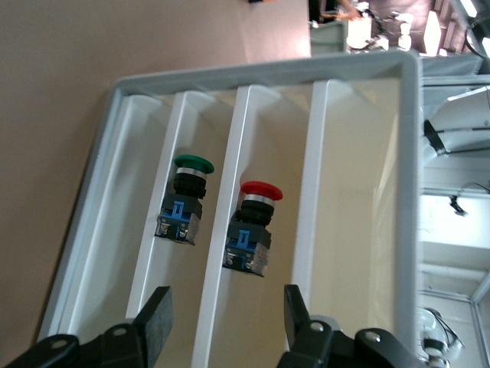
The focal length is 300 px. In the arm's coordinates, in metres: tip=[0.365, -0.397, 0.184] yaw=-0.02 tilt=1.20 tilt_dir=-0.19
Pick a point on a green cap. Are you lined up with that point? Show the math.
Green cap: at (195, 163)
Going straight down, the gripper lands at: (11, 249)
Gap right in the image ≈ 0.100 m
Gap up in the image ≈ 0.057 m
Image right, in the arm's axes = (cos(yaw), sin(yaw)) = (cos(-0.02), sin(-0.02)) = (1.000, -0.020)
Image up, in the arm's axes = (-sin(yaw), cos(yaw)) = (0.020, 1.000)
Move = gap right × image right + gap up × image up = 0.100 × (1.000, -0.020) + 0.057 × (0.020, 1.000) = (0.101, 0.055) m
Goal = tip + move = (0.365, -0.397) + (0.101, 0.055) = (0.466, -0.342) m
Distance to move = √(0.101² + 0.055²) = 0.115 m
Lined up (within 0.02 m)? 0.115 ≥ 0.02, so no
